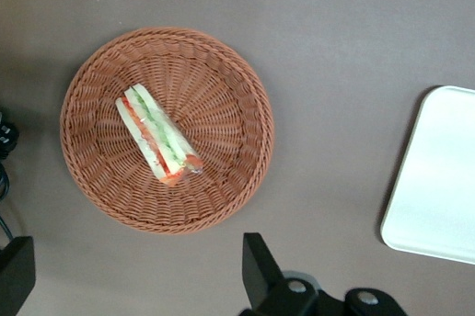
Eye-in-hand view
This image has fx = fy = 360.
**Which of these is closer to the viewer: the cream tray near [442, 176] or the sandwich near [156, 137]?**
The sandwich

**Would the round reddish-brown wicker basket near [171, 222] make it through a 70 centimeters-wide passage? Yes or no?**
Yes

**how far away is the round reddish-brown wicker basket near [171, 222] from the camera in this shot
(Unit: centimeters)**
~52.5 centimeters

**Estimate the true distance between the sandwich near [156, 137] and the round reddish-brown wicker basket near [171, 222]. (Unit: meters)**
~0.156 meters

